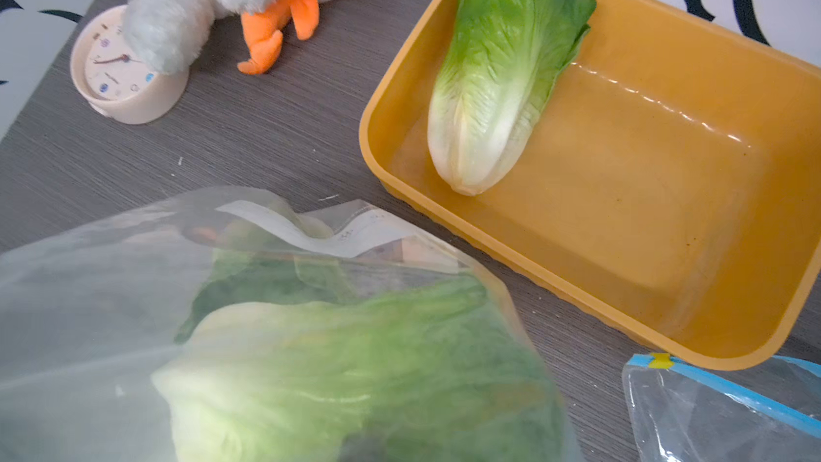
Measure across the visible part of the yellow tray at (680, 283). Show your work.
Actual size ≈ 24.1 cm
Opposite edges: (548, 289), (673, 7)
Size in the image = √((673 − 548)² + (289 − 7)²) = 308 px
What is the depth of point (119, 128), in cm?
39.9
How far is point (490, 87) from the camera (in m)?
0.250
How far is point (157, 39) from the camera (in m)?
0.315
